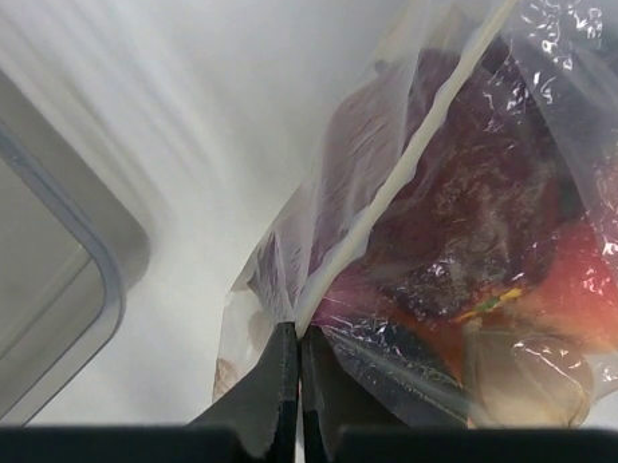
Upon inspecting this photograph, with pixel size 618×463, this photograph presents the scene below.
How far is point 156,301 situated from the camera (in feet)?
1.20

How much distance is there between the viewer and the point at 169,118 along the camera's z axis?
33.3 cm

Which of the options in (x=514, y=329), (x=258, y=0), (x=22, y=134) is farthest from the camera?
(x=22, y=134)

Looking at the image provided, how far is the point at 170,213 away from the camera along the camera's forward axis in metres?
0.35

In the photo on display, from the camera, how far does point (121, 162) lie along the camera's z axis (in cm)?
34.7

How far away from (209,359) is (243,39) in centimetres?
21.1

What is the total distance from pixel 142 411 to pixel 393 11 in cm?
32.4

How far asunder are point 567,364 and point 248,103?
0.730ft

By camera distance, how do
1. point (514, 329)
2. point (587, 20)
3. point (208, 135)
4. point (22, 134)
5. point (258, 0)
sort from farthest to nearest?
point (22, 134) > point (208, 135) > point (258, 0) > point (587, 20) > point (514, 329)

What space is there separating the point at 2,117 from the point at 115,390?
0.21m

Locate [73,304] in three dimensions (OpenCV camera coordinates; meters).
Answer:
(-0.174, 0.054, 0.381)

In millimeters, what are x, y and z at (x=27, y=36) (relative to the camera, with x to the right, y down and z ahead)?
(-180, -125, 342)

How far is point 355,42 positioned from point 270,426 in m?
0.26

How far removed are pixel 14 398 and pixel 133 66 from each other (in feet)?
0.94

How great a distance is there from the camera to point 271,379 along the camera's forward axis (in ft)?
0.33

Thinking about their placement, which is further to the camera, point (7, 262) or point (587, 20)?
point (7, 262)

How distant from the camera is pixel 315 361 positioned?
0.11 m

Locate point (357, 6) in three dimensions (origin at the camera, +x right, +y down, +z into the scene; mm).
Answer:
(26, -122, 293)

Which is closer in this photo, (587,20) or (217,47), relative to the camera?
(587,20)

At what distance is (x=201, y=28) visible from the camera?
0.32m

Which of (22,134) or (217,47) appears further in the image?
(22,134)

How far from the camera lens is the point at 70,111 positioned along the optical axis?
34.7 cm

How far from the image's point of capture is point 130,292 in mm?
368
